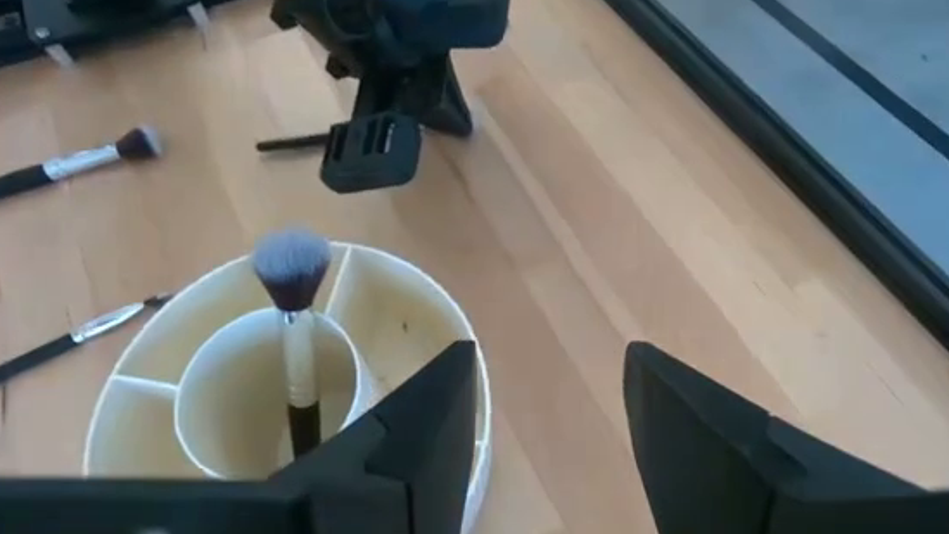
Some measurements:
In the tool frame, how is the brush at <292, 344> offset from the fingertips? Left by 8.3 cm, then down by 3.3 cm, then forward by 7.9 cm.
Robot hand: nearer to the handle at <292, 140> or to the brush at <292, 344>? The brush.
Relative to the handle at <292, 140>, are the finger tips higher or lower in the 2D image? Lower.
